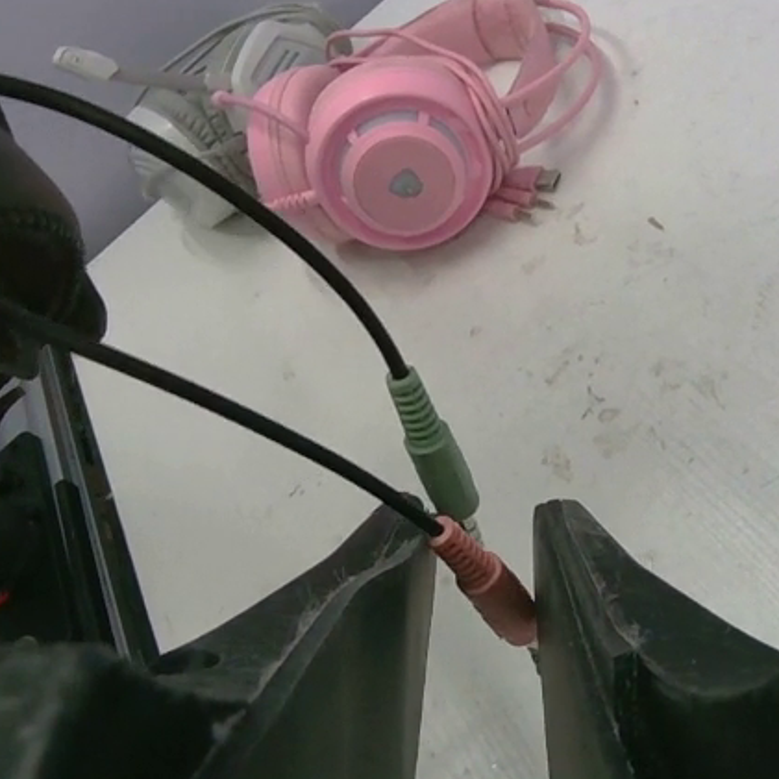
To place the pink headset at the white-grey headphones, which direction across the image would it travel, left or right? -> left
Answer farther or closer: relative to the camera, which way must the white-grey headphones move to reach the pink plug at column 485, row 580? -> closer
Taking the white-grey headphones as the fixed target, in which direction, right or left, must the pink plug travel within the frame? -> left
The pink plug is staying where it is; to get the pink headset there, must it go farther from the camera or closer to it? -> closer
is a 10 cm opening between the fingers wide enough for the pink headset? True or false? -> false
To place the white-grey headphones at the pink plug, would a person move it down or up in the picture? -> down
